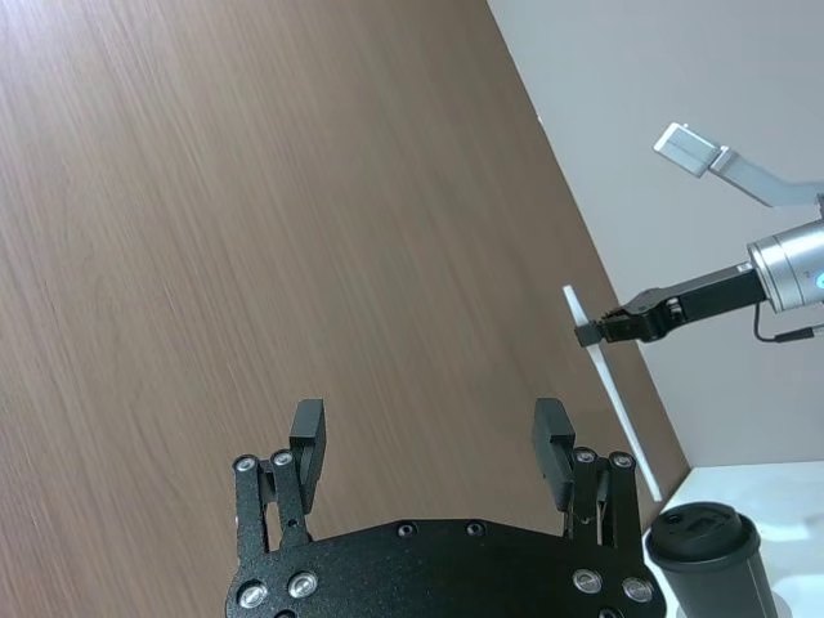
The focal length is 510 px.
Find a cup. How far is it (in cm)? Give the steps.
Pixel: (708, 567)
Edge pixels: (665, 575), (759, 554)
Size in the image = √((759 − 665)² + (575 − 554)²) = 96 px
Real size ≈ 7.3 cm
Distance from the camera = focal length × real size / size in the image = 510 × 7.3 / 96 = 38.8 cm
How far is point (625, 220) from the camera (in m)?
0.72
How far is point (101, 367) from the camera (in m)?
0.33
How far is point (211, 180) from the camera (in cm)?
41.6
